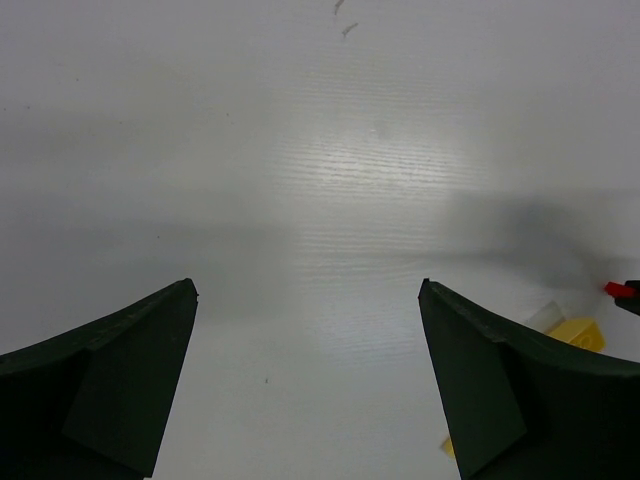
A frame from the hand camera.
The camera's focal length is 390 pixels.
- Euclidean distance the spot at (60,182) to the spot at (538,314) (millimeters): 385
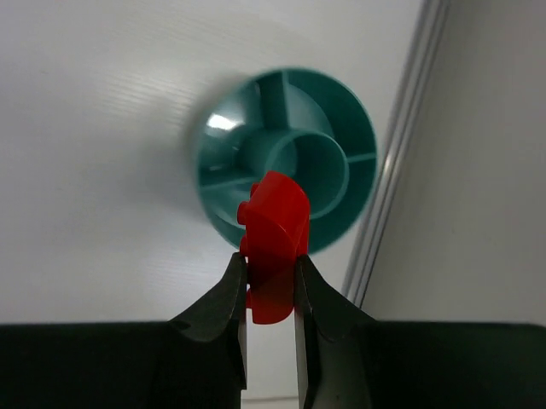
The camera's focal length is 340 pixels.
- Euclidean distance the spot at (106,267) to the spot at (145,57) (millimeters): 195
